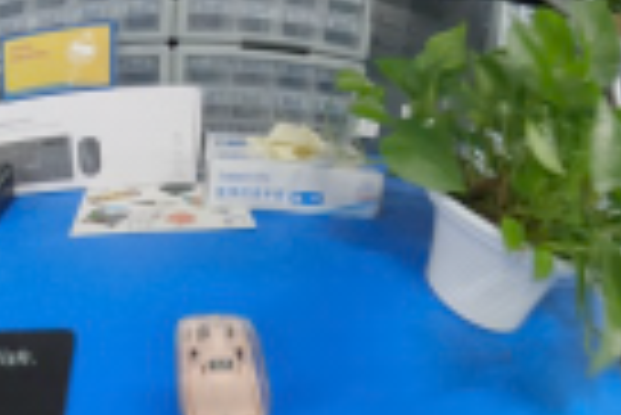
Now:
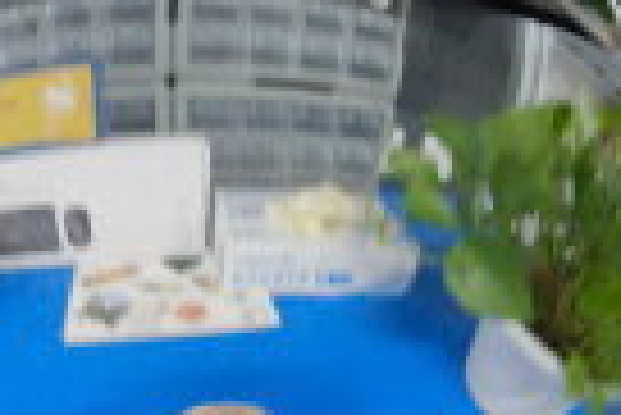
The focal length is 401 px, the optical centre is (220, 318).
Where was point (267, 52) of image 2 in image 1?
[253, 21]
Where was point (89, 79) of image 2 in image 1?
[106, 36]
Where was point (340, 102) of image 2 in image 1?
[315, 62]
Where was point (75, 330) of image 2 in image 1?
[79, 229]
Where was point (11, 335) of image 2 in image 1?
[25, 234]
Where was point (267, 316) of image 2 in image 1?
[245, 222]
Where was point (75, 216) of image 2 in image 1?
[87, 145]
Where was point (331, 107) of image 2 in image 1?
[307, 66]
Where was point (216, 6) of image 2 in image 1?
out of view
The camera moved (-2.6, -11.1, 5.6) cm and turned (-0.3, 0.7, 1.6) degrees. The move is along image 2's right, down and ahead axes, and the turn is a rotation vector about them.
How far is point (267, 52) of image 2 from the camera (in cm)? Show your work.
Same point in image 1: (253, 21)
Lens distortion: too large to triangulate
Depth by eye ≈ 38.2 cm
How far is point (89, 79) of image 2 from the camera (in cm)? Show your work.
Same point in image 1: (106, 36)
Lens distortion: too large to triangulate
Depth by eye ≈ 32.4 cm
